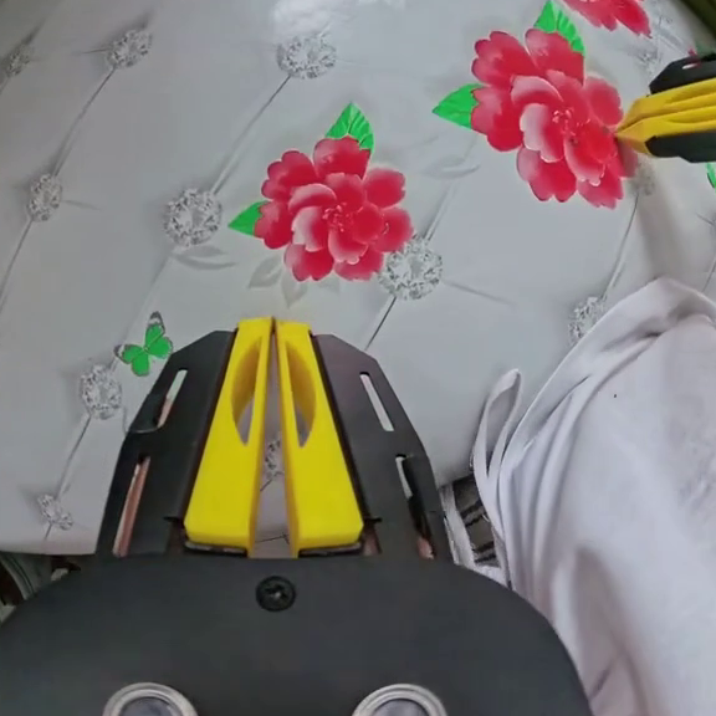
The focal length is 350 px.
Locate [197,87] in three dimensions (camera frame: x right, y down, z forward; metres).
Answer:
(-0.082, -0.149, 0.141)

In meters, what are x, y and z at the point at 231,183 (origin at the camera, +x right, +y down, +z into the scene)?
(-0.062, -0.089, 0.155)

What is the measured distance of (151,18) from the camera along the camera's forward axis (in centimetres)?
12.4

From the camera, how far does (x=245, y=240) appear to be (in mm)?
162

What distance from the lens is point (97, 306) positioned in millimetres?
158

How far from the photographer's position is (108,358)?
163 millimetres

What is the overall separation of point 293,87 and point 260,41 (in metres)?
0.039

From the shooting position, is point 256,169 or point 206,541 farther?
point 256,169

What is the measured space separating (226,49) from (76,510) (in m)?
0.312

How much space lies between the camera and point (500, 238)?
174 mm

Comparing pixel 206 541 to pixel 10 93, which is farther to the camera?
pixel 10 93

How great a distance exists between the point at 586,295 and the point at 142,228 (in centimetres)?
25.5

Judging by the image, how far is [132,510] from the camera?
5.8 cm

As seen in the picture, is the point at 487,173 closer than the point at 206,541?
No

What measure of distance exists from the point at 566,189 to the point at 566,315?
0.071 meters

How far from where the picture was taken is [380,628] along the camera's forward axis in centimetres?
4.7

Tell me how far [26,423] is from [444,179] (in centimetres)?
30.1

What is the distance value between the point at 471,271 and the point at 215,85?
172 mm

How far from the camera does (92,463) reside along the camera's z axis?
16.9 centimetres

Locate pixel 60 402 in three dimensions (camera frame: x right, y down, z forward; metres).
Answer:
(-0.180, 0.033, 0.163)

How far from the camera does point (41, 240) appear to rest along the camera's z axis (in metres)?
0.146
